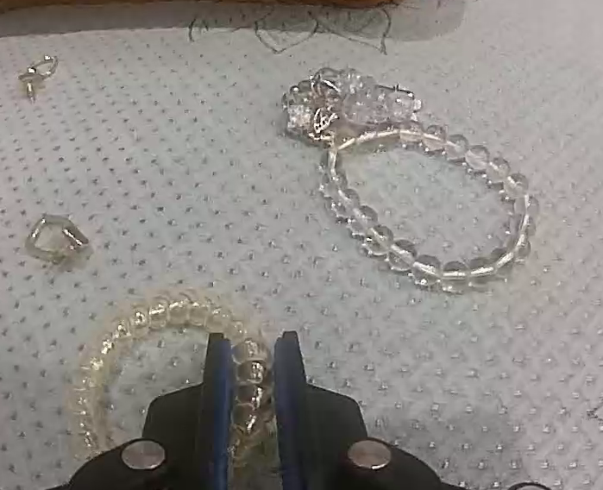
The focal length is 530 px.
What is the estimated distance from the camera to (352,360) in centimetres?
12.9

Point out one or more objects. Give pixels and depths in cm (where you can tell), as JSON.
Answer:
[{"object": "clear bead bracelet", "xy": [429, 200]}, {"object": "tiny silver clasp", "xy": [38, 75], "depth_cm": 19.9}, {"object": "pale yellow beaded bracelet", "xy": [118, 355]}, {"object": "small heart-shaped ring", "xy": [58, 241]}]

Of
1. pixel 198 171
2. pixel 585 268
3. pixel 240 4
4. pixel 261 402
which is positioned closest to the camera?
pixel 261 402

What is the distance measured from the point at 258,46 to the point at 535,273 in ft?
0.433

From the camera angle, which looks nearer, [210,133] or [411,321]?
[411,321]

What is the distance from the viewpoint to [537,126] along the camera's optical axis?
0.173 meters

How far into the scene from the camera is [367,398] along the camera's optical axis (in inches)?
4.86

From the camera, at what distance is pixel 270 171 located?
0.161 meters

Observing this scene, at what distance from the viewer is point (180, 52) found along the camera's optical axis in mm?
198

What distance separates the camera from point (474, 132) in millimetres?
170

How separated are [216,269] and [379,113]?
2.98 inches

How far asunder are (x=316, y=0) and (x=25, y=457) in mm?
202

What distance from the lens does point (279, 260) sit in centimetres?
14.4

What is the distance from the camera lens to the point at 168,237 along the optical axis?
0.492 ft

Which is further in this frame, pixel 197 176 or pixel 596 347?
pixel 197 176

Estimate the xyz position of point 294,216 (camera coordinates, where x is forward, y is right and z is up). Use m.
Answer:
(0.152, -0.002, 0.008)

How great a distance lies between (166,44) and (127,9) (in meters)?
0.043

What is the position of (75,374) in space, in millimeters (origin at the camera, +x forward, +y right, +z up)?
(128, -59, -35)
